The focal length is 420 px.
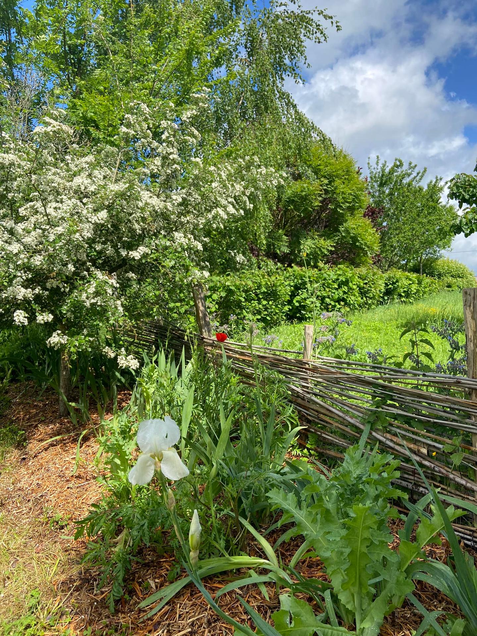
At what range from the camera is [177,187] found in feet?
20.3

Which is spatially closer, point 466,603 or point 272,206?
point 466,603

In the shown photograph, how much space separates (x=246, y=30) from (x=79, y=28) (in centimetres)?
481

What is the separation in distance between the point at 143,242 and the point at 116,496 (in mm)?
2356

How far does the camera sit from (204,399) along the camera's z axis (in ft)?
7.79

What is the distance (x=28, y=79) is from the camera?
1181cm

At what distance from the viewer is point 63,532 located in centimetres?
228

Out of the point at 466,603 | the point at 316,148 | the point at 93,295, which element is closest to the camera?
the point at 466,603

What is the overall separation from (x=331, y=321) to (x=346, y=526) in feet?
13.6

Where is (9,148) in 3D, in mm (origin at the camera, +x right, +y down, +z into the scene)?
(-2105, -1555, 3863)

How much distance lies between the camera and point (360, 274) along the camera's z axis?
11156 millimetres

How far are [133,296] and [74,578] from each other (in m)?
2.21

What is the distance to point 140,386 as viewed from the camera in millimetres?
3004

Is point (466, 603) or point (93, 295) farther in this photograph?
point (93, 295)

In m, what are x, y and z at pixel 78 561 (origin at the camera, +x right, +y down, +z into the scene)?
(-0.76, 1.16, 2.00)

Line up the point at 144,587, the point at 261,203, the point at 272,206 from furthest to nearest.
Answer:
1. the point at 272,206
2. the point at 261,203
3. the point at 144,587

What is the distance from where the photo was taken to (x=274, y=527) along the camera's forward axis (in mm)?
1753

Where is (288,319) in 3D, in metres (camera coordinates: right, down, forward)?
(1.12, 0.03, 9.41)

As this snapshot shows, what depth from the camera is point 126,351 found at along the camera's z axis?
3828mm

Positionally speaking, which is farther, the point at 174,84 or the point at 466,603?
the point at 174,84

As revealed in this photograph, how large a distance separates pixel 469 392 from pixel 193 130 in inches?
219

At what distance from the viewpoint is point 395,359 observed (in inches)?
181

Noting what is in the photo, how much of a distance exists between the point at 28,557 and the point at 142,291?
81.0 inches
